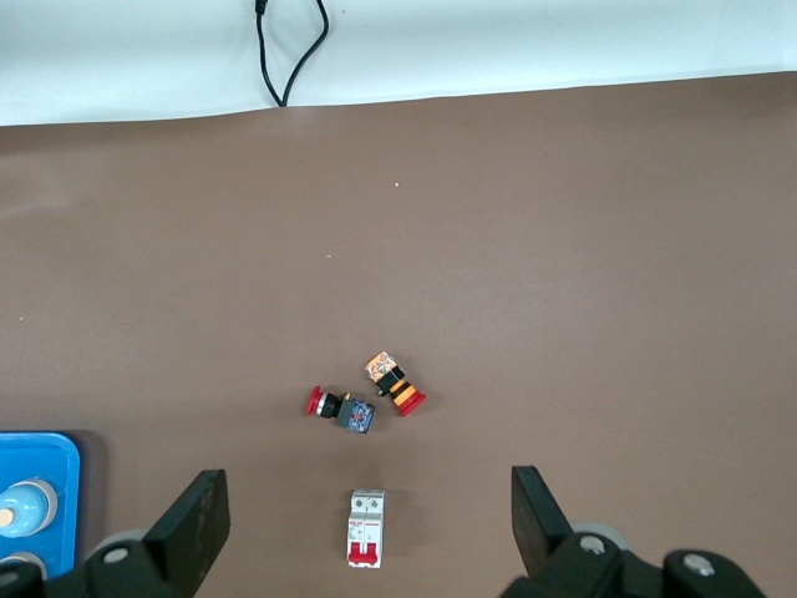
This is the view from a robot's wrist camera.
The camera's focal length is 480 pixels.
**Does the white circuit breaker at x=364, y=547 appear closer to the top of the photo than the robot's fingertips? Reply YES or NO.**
NO

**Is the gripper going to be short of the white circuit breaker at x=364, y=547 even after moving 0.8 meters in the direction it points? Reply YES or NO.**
NO

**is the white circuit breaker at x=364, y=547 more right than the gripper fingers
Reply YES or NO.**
NO

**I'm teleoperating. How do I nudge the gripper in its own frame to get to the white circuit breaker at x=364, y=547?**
left: 0.026 meters / down: 0.246 meters / forward: 0.327 meters

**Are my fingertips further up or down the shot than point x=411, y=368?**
down

